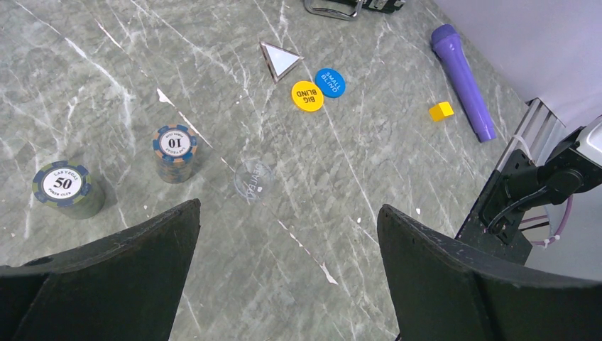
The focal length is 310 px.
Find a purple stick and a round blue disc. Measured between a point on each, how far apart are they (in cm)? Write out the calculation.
Purple stick: pixel (446, 40), depth ≈ 56.8 cm
Round blue disc: pixel (329, 78), depth ≈ 47.3 cm
Difference in the image plane ≈ 25.0 cm
Depth difference = 56.8 − 47.3 = 9.5 cm
Distance = √(difference in the image plane² + depth difference²) = √(25.0² + 9.5²) = 26.7 cm
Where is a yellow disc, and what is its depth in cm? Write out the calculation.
Position in the image: (306, 92)
Edge pixels: (295, 84), (319, 108)
Size in the image = √((319 − 295)² + (108 − 84)²) = 34 px
Physical size ≈ 5.0 cm
Distance = focal length × physical size / size in the image = 310 × 5.0 / 34 = 45.6 cm
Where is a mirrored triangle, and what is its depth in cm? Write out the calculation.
Position in the image: (281, 58)
Edge pixels: (264, 42), (289, 71)
Size in the image = √((289 − 264)² + (71 − 42)²) = 38 px
Physical size ≈ 5.7 cm
Distance = focal length × physical size / size in the image = 310 × 5.7 / 38 = 46.5 cm
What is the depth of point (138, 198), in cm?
32.8
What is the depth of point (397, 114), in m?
0.51
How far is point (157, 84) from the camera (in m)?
0.38
